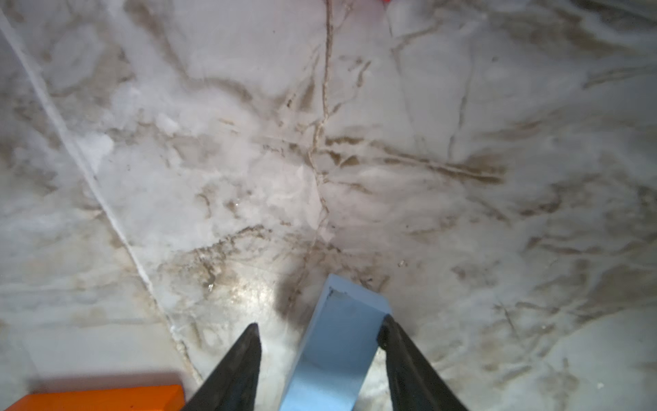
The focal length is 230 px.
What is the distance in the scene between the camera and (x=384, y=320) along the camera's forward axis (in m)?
0.09

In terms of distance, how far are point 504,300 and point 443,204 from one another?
0.162ft

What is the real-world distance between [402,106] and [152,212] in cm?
12.5

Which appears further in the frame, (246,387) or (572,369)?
(572,369)

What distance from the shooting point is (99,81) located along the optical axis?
0.11 metres

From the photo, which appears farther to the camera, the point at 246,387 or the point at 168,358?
the point at 168,358

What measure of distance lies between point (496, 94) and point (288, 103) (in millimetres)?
89

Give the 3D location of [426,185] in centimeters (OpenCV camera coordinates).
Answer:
(4.5, -0.8, 10.2)

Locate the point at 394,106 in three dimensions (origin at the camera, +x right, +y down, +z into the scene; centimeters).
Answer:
(3.1, -3.9, 10.0)

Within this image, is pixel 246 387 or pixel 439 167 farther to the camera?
pixel 439 167

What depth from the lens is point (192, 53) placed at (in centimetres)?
10.3

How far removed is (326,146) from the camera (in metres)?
0.10

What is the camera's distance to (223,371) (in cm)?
6.9

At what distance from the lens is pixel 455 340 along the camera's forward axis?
0.349ft

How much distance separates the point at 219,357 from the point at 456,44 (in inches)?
6.81

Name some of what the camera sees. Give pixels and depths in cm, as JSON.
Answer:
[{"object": "matte light-blue rectangular bar block", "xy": [337, 348], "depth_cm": 9.3}, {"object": "bare marble table", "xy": [320, 142], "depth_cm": 10.3}]

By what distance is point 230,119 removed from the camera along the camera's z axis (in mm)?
105

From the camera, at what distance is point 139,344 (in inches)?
4.63
